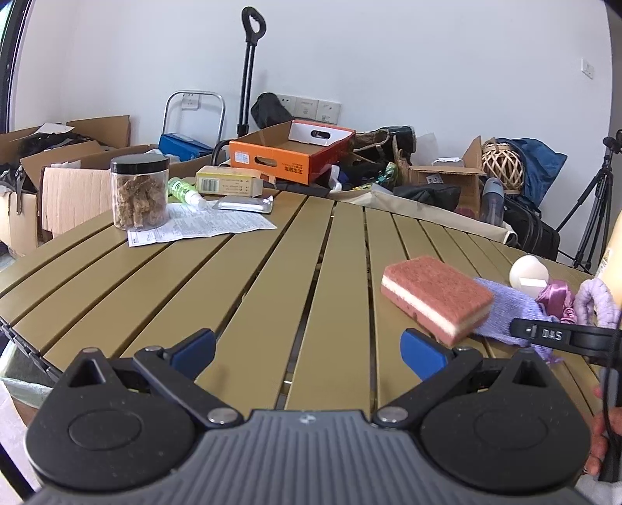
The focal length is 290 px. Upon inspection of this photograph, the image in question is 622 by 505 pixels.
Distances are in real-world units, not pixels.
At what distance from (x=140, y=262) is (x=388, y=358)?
0.870ft

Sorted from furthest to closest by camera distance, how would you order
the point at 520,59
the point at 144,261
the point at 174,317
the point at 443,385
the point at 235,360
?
1. the point at 520,59
2. the point at 144,261
3. the point at 174,317
4. the point at 235,360
5. the point at 443,385

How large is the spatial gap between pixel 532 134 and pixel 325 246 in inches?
46.70

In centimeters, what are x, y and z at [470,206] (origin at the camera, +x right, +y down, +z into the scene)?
(44.4, -14.7, 70.5)

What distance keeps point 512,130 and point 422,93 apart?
0.427 m

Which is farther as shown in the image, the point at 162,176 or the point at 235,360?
the point at 162,176

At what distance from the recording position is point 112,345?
17.2cm

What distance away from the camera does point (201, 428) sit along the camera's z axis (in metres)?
0.056

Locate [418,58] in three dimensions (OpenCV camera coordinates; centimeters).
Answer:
(42.7, -78.7, 88.1)

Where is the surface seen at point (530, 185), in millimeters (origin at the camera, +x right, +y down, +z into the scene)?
(815, -272, 818)

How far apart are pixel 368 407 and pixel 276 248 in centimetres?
23.2

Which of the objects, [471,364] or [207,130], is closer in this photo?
[471,364]

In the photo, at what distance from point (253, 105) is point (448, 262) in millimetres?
983

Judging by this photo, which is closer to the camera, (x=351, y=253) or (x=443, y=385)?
(x=443, y=385)

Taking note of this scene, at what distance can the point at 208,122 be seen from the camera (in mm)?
1085

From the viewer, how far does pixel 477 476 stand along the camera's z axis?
0.036 m

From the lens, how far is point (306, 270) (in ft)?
1.053

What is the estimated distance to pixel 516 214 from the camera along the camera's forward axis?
0.633 metres

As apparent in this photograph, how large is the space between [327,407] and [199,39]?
1.395 m

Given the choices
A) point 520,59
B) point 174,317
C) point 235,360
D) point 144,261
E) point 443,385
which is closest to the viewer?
point 443,385

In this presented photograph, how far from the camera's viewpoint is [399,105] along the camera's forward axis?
0.976 m

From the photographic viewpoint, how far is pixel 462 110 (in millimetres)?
931

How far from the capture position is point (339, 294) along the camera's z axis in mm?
289
